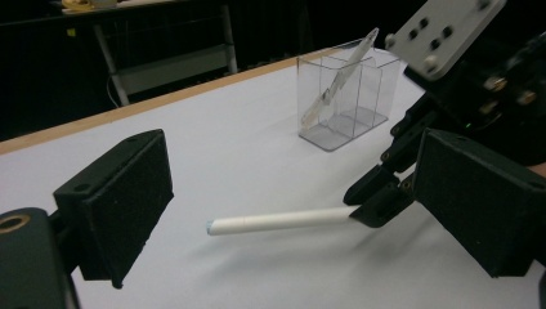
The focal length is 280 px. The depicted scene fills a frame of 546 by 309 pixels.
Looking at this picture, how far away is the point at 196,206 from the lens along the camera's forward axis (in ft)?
0.915

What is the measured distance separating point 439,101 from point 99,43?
1.729 m

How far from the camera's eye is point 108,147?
0.381m

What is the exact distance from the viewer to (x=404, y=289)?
7.78 inches

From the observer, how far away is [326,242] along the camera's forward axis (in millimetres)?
235

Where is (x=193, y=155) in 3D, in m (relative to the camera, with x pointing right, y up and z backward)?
(-0.100, 0.000, -0.353)

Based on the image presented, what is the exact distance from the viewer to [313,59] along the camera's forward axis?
1.100ft

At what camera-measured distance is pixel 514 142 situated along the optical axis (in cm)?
14.7

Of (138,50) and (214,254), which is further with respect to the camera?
(138,50)

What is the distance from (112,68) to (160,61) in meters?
0.308

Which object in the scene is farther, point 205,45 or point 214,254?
point 205,45

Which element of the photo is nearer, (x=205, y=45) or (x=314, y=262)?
(x=314, y=262)

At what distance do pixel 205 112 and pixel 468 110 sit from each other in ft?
1.218

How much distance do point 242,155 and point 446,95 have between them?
0.234m

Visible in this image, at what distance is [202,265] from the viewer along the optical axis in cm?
22.3

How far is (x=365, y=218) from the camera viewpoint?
0.206 meters

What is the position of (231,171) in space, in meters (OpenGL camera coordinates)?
(-0.048, -0.020, -0.321)

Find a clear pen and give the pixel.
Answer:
(338,80)
